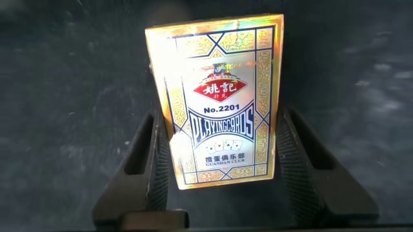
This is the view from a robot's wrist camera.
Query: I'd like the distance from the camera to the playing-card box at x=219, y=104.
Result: 0.102 m
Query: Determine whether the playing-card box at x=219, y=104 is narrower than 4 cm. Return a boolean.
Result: false
